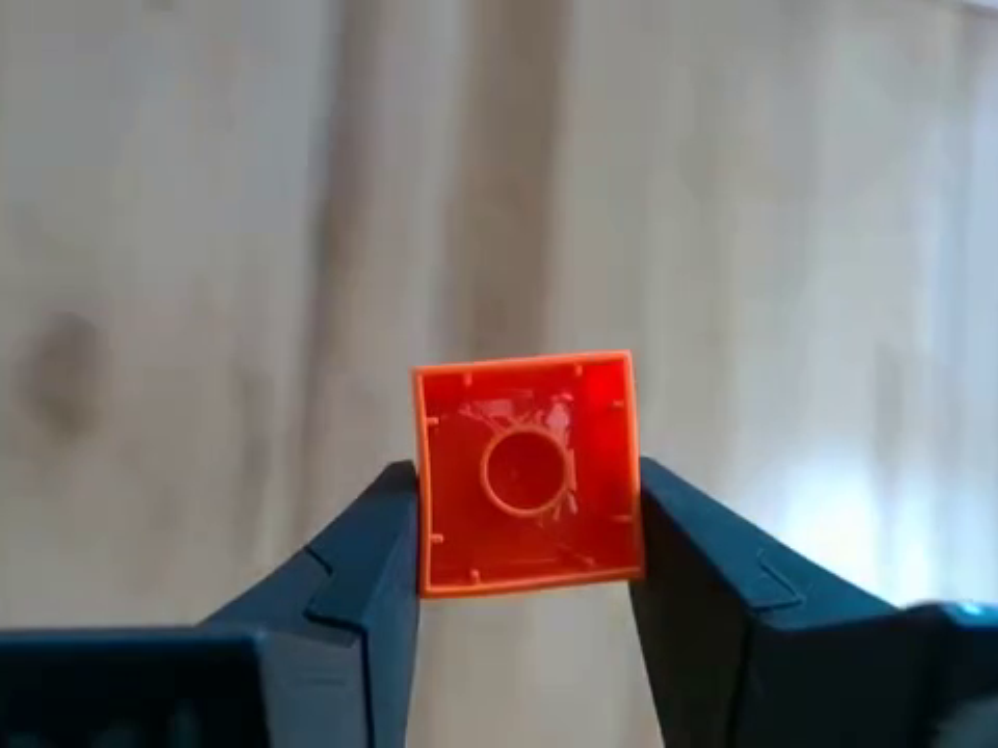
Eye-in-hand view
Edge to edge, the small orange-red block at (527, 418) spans 3 cm.
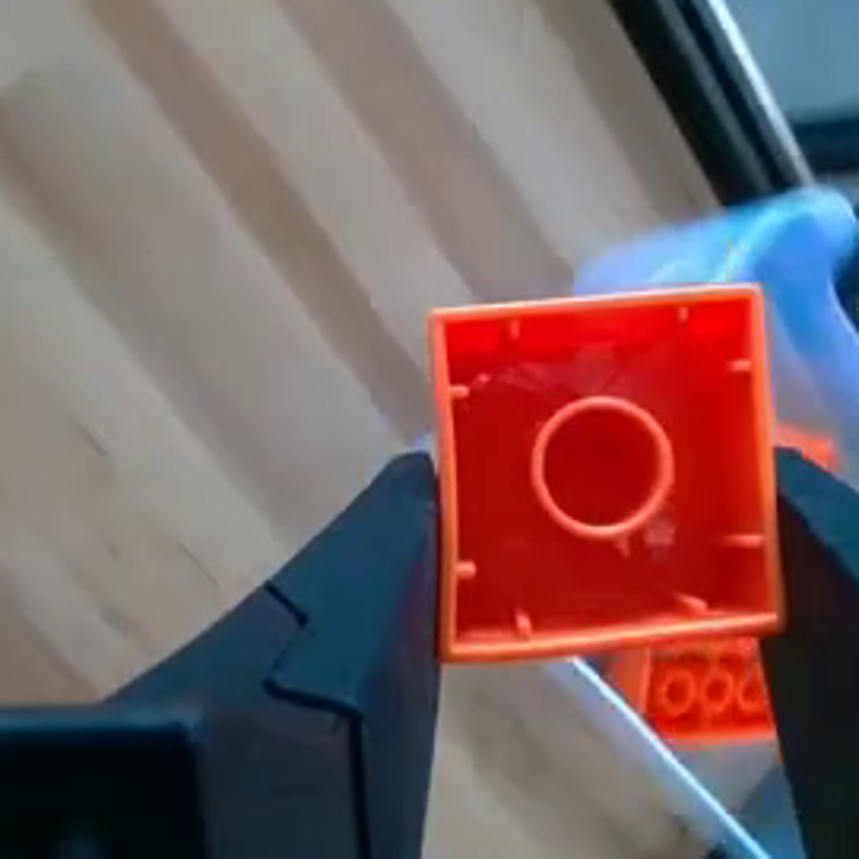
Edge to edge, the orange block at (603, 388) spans 3 cm.
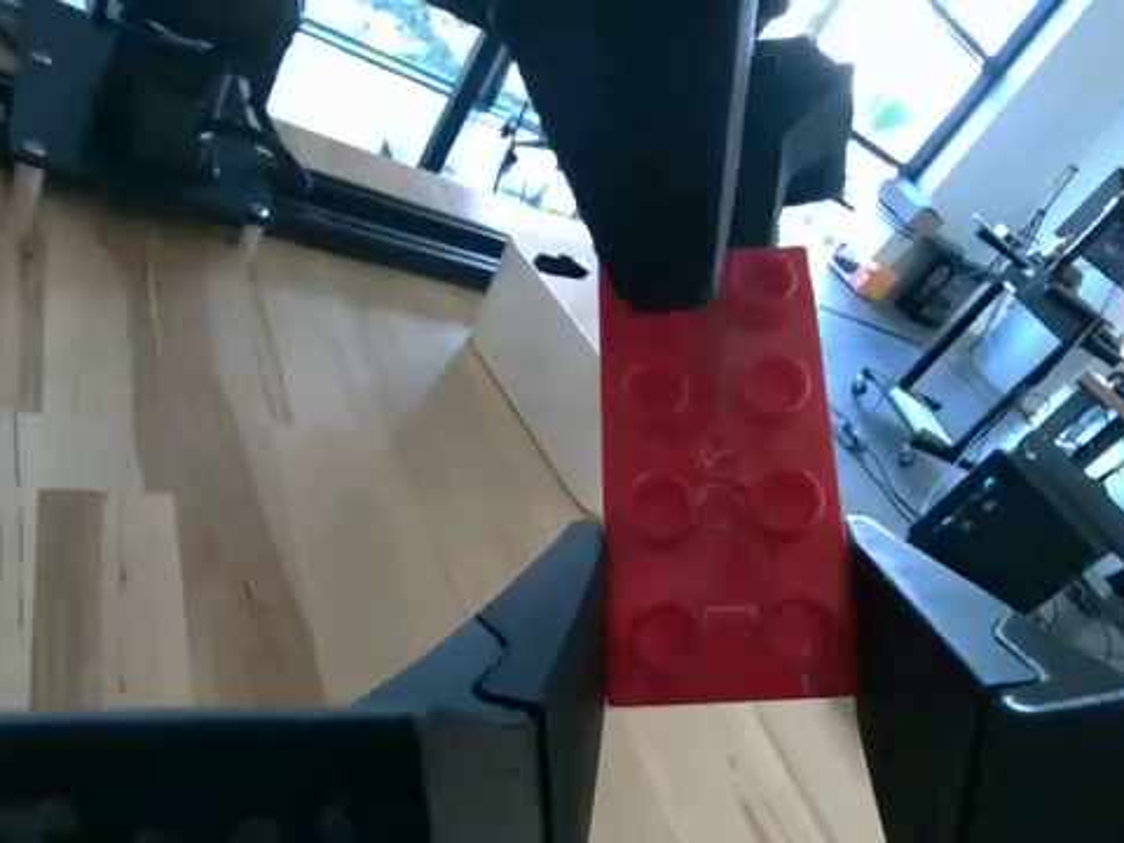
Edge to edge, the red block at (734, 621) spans 3 cm.
